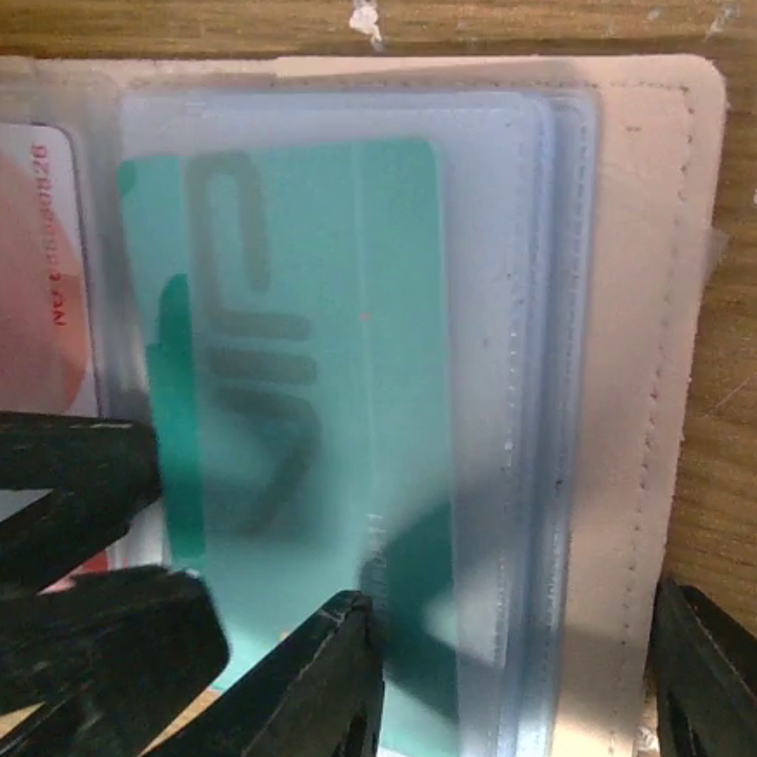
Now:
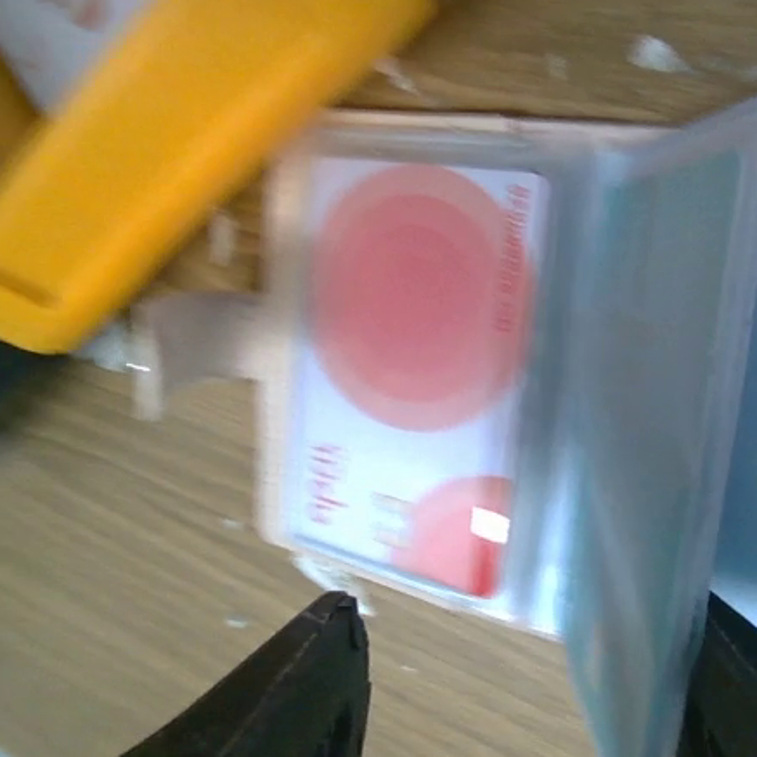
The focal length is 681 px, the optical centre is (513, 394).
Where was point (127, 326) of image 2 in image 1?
out of view
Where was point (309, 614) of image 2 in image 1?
on the gripper
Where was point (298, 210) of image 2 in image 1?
out of view
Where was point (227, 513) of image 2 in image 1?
out of view
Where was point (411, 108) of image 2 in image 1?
out of view
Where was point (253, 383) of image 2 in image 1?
out of view
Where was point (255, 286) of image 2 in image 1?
out of view
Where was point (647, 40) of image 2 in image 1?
out of view
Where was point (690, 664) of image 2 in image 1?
on the gripper
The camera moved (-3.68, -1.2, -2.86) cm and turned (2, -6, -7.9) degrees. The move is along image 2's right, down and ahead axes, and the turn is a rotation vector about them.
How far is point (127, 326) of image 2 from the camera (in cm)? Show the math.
Match in image 1: out of view, so can't triangulate
Estimated depth ~ 18.7 cm
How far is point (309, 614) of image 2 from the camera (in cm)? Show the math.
Match in image 1: it moves with the camera, so can't triangulate
Estimated depth ~ 8.4 cm
